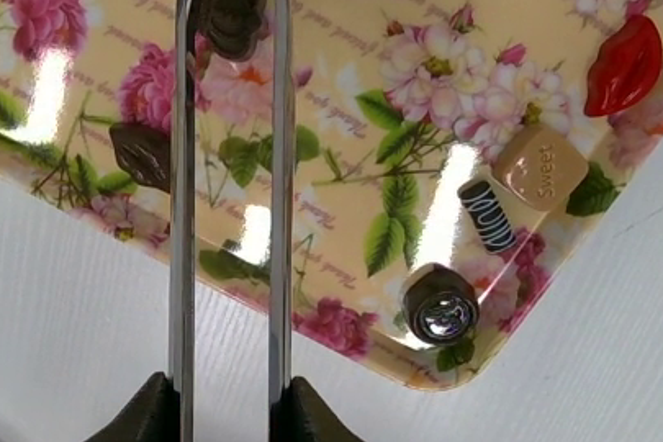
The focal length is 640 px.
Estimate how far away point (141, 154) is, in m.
0.236
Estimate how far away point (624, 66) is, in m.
0.207
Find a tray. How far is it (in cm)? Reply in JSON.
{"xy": [473, 17], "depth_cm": 21.4}
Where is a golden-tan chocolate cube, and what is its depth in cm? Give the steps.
Pixel: (539, 164)
Edges: (511, 142), (570, 191)
Size in pixels = sqrt((570 - 511)**2 + (191 - 142)**2) = 77 px
Actual size ~ 2.7 cm
Depth = focal length * actual size / size in pixels = 640 * 2.7 / 77 = 22.4 cm
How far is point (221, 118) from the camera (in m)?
0.235
